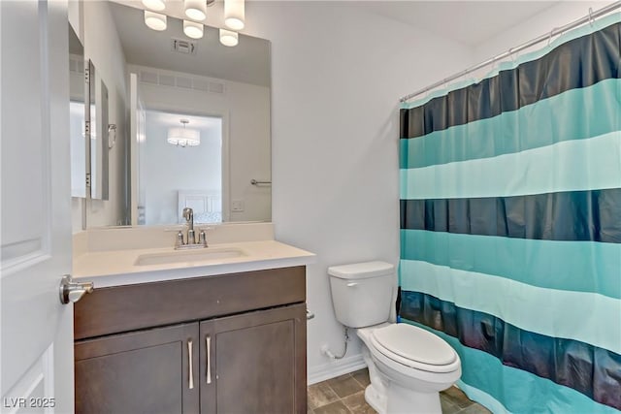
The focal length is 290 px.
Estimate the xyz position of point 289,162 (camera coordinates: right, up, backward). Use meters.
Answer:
(-0.12, 0.27, -1.75)

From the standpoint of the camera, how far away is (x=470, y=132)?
1.61 meters

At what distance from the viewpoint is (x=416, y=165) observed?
6.42 ft

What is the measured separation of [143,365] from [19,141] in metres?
0.85

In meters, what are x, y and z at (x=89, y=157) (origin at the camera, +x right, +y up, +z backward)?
(-0.93, 0.21, -1.24)

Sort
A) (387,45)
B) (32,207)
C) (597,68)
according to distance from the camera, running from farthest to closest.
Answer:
(387,45)
(597,68)
(32,207)

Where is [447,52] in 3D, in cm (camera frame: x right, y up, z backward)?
(107, 120, -229)

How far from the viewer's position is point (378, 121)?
203 centimetres

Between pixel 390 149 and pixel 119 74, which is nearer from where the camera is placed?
pixel 119 74

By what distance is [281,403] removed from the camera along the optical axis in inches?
48.8

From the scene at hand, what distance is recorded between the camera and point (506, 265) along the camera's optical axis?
1.44m

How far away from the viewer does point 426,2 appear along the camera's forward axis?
1.89 metres

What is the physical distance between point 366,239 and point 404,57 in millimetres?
1337

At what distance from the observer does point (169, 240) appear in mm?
1499

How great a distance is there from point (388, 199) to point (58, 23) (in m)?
1.84

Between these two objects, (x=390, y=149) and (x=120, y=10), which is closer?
(x=120, y=10)

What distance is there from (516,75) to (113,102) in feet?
6.36

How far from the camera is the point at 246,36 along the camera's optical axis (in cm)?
165

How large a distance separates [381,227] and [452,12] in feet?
5.00

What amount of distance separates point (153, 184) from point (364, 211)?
1.27m

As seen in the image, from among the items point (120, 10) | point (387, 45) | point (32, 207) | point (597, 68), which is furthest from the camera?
point (387, 45)

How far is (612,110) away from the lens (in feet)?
3.58

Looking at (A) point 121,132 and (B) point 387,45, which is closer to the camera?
(A) point 121,132
